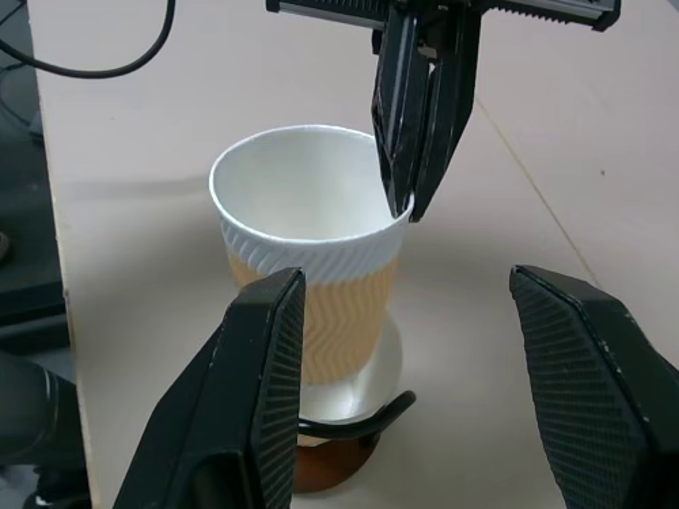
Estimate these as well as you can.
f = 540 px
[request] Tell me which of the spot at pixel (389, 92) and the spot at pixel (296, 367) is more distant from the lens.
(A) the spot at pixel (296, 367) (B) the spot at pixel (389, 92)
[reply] B
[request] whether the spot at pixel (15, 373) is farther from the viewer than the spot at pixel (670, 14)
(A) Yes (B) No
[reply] B
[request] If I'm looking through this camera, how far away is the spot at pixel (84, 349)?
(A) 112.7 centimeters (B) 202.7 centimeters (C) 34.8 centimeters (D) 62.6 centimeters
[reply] C
